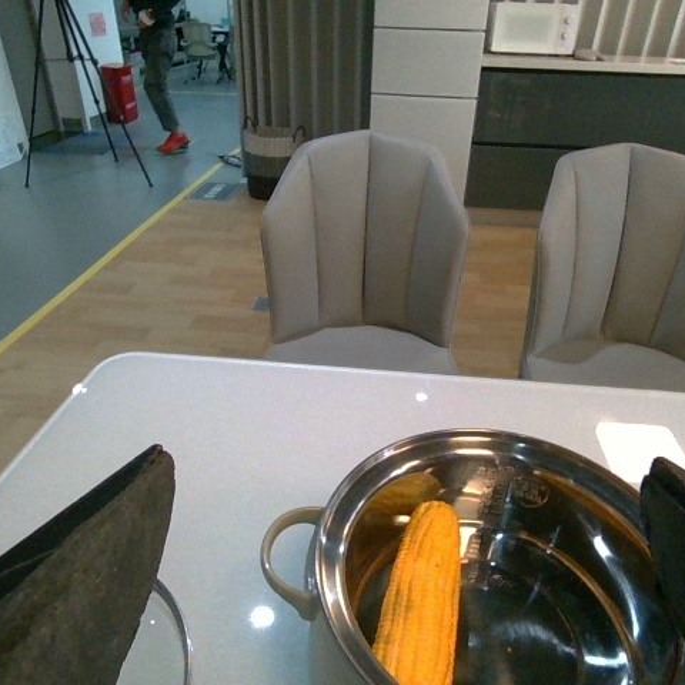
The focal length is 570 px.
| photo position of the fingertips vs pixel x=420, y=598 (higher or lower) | higher |
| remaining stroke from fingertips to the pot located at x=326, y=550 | 6.8 in |
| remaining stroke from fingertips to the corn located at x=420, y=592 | 6.1 in |
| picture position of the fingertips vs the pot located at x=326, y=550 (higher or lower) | higher |
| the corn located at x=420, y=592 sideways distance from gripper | 1.3 in to the right |
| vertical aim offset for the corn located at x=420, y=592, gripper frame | 9.5 in down |
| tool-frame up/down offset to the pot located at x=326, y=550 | 8.7 in down |
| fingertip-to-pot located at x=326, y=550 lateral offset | 1.0 in to the left |
